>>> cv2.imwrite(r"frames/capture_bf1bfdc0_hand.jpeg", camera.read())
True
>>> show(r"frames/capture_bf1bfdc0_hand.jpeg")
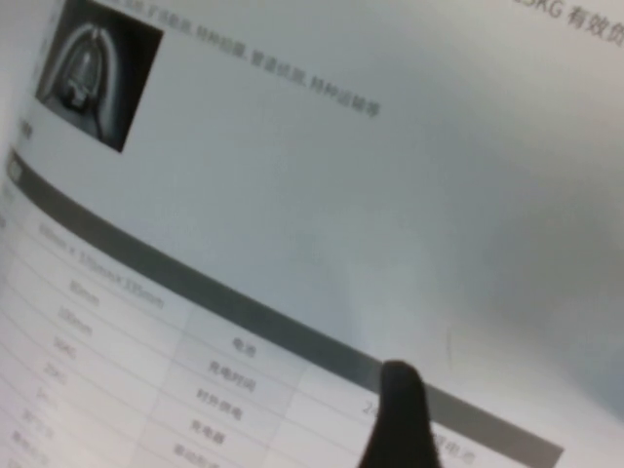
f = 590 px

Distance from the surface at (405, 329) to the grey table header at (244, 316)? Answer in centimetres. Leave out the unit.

4.1

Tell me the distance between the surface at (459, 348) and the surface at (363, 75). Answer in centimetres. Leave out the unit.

6.9

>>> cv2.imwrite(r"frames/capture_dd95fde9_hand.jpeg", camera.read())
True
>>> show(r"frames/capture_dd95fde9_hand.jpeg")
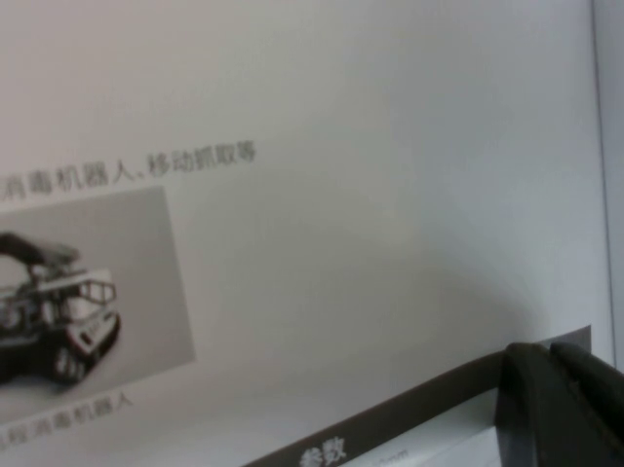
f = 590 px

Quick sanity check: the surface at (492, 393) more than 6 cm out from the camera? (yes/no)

Yes

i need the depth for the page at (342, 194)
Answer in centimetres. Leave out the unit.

9.6

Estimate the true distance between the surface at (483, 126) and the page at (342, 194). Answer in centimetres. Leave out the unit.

3.3

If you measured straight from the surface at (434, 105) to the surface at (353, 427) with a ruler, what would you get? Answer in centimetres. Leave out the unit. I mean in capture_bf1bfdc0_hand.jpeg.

8.0

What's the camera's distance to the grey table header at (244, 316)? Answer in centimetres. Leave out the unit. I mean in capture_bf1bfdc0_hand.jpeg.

15.3

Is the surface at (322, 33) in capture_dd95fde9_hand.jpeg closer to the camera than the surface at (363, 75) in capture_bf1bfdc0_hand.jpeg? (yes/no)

Yes

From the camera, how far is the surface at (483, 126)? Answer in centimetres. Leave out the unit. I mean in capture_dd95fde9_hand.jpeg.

11.0

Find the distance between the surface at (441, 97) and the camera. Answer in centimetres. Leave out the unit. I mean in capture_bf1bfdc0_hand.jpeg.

13.8

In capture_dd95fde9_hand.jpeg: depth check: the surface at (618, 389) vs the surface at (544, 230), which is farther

surface at (544, 230)

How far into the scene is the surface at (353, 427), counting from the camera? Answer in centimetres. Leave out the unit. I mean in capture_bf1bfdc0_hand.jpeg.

14.6

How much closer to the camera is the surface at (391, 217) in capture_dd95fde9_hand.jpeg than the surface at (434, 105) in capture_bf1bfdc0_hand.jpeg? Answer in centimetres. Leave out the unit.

3.7

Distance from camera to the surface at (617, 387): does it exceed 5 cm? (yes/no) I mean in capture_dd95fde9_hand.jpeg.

Yes

